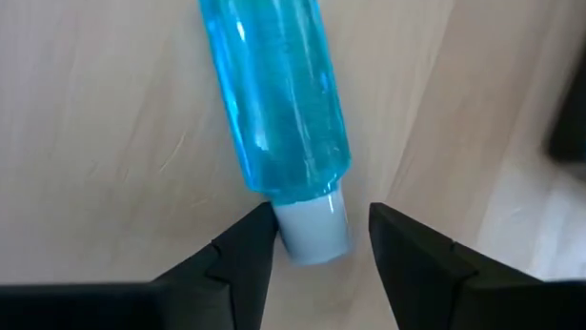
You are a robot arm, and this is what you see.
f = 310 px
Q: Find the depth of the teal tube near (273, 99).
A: 8.4 cm
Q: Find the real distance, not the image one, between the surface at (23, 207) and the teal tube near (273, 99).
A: 7.8 cm
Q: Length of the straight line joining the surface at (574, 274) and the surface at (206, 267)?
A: 16.7 cm
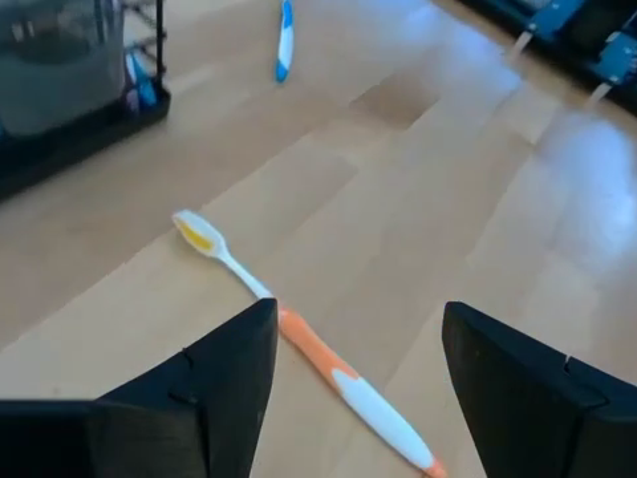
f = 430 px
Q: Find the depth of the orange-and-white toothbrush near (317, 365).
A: 21.3 cm
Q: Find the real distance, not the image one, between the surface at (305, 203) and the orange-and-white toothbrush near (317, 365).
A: 10.6 cm
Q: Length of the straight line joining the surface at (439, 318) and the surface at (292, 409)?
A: 10.5 cm
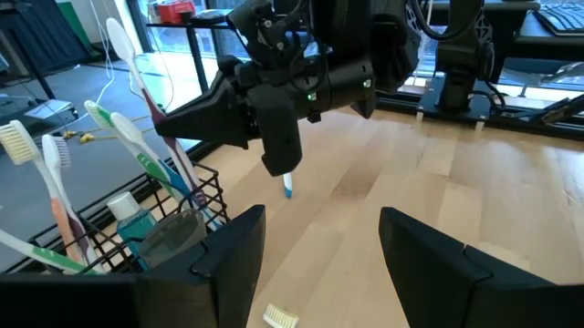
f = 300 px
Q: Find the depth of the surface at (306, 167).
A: 48.3 cm
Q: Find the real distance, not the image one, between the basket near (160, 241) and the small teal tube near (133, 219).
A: 5.1 cm
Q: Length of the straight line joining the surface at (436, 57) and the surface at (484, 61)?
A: 8.0 cm
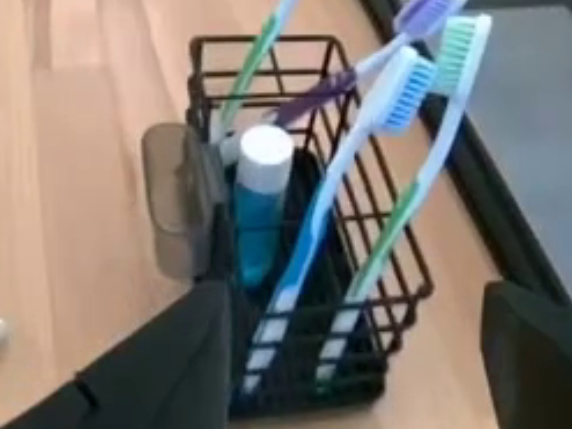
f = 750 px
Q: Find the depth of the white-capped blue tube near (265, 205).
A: 32.8 cm
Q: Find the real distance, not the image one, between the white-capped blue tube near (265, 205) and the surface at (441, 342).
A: 12.7 cm
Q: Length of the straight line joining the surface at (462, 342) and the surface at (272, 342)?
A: 12.2 cm
